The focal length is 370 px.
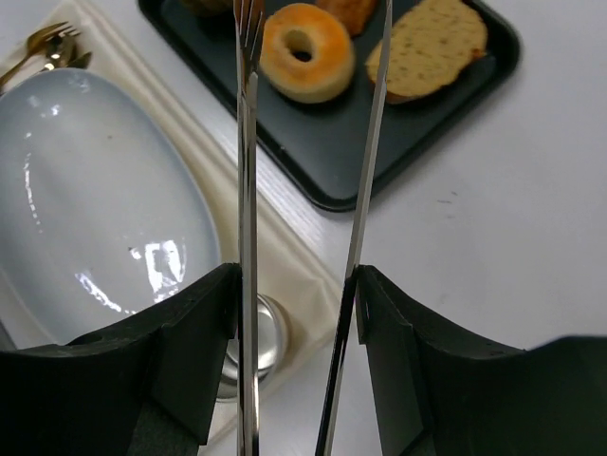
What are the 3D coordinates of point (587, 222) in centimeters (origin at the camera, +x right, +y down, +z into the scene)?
(23.5, -0.2, 31.3)

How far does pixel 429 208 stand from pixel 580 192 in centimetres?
13.0

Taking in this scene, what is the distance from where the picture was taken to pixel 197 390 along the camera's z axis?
0.335 ft

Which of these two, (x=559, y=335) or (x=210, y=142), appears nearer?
(x=559, y=335)

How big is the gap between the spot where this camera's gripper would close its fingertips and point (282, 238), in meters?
0.19

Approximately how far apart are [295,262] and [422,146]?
0.15m

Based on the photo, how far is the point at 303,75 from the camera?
331 mm

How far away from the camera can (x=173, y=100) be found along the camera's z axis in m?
0.38

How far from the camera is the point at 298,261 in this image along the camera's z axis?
32.8cm

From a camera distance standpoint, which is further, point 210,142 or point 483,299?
point 210,142

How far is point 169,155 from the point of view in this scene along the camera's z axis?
347 mm

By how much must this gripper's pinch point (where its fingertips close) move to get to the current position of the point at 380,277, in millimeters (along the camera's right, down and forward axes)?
(29, -1, -22)

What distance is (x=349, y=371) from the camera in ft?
1.03

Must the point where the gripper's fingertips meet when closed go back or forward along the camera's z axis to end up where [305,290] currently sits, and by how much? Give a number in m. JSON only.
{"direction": "forward", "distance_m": 0.174}

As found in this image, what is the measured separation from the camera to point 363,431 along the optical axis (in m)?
0.30

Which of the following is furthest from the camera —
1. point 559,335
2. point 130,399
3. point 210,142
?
point 210,142

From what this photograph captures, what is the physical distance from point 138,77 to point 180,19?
0.266 ft

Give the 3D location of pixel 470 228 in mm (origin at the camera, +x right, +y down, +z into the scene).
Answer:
(139, 3, 325)

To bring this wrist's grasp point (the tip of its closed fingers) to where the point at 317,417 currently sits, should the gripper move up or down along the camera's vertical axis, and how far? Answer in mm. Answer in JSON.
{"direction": "down", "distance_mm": 142}

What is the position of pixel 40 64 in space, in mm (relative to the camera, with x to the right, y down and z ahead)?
(-300, -178, 406)

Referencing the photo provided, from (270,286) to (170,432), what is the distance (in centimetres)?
24.8

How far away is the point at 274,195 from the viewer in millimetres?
353

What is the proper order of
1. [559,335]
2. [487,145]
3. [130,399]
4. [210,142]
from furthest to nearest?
[210,142] → [487,145] → [559,335] → [130,399]

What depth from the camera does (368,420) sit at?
0.980 feet

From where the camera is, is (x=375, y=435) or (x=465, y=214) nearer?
(x=375, y=435)

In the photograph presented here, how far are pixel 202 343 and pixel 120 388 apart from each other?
0.145 ft

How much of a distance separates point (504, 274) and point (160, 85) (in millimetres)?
380
